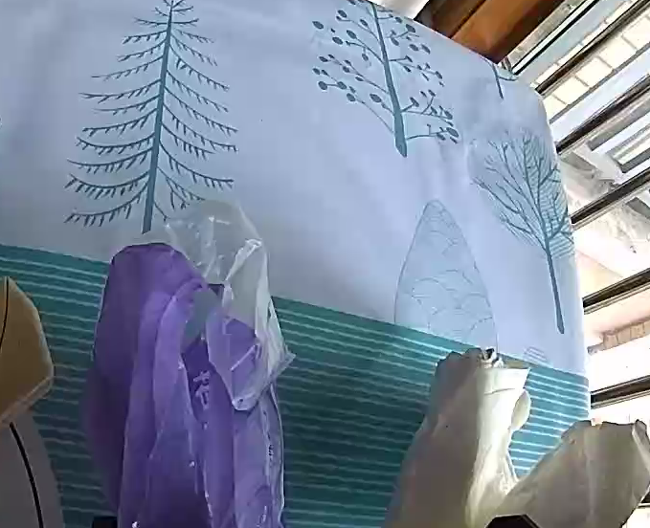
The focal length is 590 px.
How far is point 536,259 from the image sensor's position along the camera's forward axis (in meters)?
0.293

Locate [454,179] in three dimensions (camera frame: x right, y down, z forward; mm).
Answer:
(64, -42, 284)

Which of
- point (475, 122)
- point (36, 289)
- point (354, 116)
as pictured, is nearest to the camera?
point (36, 289)

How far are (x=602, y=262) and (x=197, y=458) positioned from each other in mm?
1647

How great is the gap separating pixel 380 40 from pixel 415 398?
0.619 ft

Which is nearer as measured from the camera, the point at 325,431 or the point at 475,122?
the point at 325,431

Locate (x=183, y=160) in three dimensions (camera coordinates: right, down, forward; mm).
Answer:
(-51, -40, 217)

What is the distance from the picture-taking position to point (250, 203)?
0.731ft

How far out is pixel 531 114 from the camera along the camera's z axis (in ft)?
1.147

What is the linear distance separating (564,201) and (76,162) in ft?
0.867

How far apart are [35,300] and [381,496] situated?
13.9cm

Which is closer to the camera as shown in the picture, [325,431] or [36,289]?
[36,289]

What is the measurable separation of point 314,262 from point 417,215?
0.062m

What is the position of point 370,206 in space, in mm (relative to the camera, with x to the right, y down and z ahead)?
(20, -25, 250)

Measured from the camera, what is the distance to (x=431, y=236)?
0.855ft

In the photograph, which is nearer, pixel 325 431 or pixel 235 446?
pixel 235 446

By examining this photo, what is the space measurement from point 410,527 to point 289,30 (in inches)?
8.89

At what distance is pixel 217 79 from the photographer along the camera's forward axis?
0.242 m

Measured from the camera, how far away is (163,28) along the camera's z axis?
0.242 m

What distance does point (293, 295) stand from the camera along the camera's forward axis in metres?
0.215

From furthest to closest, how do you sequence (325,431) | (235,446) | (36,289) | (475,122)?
(475,122), (325,431), (36,289), (235,446)

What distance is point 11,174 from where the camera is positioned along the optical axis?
184 mm

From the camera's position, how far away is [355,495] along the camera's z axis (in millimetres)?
197
